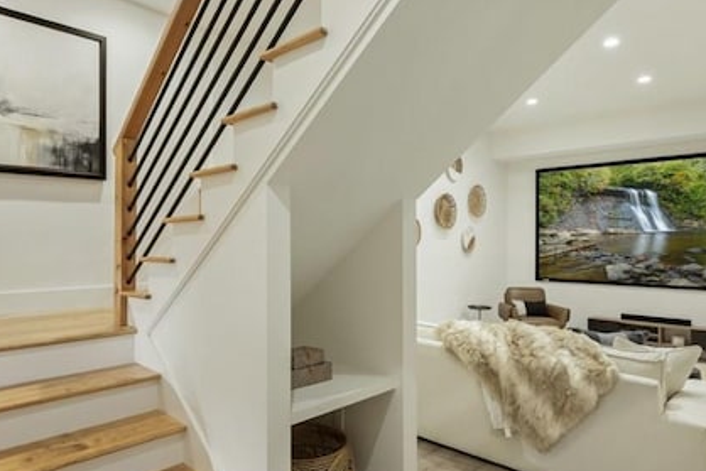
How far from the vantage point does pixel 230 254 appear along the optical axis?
1.76 m

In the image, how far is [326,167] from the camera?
172cm

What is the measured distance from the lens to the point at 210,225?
1.83m

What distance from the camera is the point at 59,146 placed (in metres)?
3.10

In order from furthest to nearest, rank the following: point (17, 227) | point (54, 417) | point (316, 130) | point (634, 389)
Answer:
point (17, 227) → point (634, 389) → point (54, 417) → point (316, 130)

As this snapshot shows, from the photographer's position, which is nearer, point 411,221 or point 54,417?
point 54,417

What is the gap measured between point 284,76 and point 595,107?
5.22 m

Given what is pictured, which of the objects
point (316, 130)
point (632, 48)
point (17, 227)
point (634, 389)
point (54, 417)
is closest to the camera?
point (316, 130)

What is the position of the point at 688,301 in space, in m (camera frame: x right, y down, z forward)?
(4.00, 0.79, 5.82)

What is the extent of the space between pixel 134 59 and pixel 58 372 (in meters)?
2.41

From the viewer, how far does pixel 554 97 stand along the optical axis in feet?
17.4

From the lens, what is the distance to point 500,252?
23.6ft

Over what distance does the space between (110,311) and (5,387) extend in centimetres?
116

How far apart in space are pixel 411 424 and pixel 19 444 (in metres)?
1.67

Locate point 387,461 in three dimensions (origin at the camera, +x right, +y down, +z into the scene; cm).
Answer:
(17, 112, 234)

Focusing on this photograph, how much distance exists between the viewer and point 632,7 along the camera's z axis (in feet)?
10.9

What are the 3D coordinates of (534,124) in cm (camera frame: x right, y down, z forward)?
(242, -150, 642)

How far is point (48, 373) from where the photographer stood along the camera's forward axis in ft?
6.54

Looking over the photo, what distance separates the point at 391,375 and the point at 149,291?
1.24 m

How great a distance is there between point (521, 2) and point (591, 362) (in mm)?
1740

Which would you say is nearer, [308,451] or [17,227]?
[308,451]

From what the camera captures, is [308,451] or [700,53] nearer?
[308,451]

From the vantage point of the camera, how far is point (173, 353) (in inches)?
80.9
